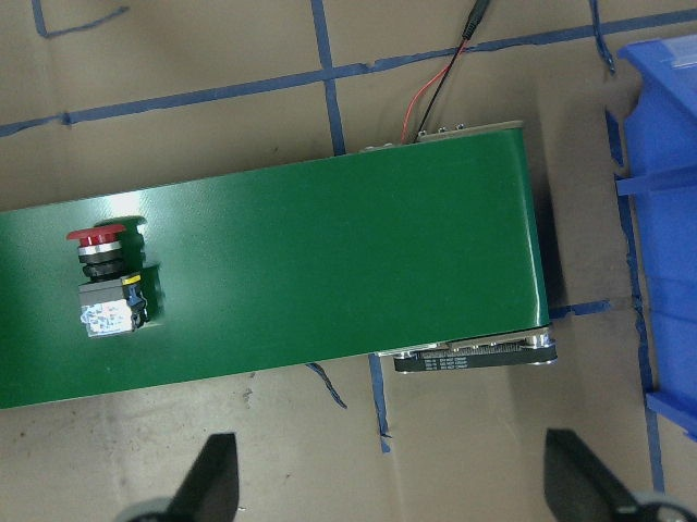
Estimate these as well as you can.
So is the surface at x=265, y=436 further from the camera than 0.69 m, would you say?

no

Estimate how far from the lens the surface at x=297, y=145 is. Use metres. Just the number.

0.445

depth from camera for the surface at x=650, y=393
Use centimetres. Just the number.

45.2

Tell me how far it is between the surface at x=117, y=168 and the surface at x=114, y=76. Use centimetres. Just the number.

8.0

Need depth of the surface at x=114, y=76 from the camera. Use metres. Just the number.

0.444

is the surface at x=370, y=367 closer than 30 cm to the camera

no

